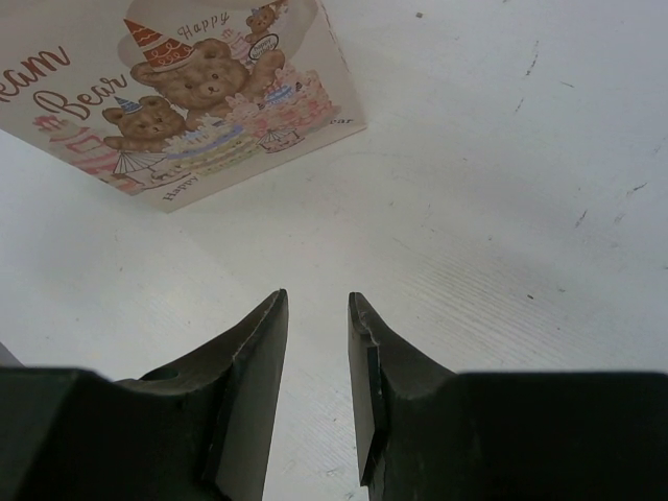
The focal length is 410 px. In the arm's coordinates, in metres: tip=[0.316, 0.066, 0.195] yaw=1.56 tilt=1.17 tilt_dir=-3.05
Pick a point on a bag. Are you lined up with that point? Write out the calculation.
Bag: at (172, 99)
Where the gripper would land if lowered straight down: (382, 337)
Offset right in the picture ≈ -0.109 m
Offset up in the picture ≈ 0.137 m
Picture right, in the arm's axes = (cos(yaw), sin(yaw)) = (cos(1.56), sin(1.56)) = (0.011, 1.000)
Picture up, in the arm's axes = (-sin(yaw), cos(yaw)) = (-1.000, 0.011)
Move = offset right × picture right + offset up × picture up = -0.109 × (0.011, 1.000) + 0.137 × (-1.000, 0.011) = (-0.138, -0.107) m
New position = tip + move = (0.316, 0.066) + (-0.138, -0.107) = (0.178, -0.041) m
Distance to move = √((-0.138)² + (-0.107)²) = 0.175 m
Lined up (within 0.02 m)? 0.175 ≥ 0.02, so no
